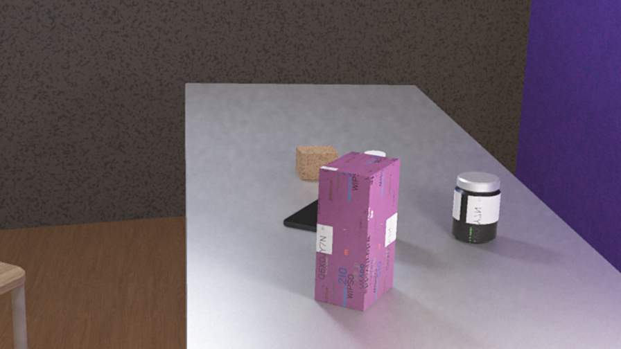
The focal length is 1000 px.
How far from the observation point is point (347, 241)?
3.971 ft

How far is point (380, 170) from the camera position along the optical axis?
1201mm

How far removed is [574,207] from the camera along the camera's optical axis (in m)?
2.311

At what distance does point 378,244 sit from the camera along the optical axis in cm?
123.2

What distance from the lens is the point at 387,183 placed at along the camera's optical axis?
122.9cm

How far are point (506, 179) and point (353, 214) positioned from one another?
2.198 ft

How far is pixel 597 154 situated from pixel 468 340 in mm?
1137

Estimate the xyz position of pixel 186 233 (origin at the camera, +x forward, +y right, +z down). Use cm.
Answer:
(147.4, -18.2, 8.6)

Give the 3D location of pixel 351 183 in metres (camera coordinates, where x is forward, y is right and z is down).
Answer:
(1.189, 0.048, 0.010)

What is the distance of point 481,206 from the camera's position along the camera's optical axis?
4.744ft

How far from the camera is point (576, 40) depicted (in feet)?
7.536

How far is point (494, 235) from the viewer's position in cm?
147.2

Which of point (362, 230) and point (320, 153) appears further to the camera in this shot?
point (320, 153)

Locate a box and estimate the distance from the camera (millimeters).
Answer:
[356,229], 1201 millimeters

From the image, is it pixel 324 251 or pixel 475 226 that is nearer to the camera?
pixel 324 251

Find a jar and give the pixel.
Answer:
(476, 208)

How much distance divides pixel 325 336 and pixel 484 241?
39.9 centimetres

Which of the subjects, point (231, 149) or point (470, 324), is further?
point (231, 149)

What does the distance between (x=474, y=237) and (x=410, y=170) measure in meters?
0.389
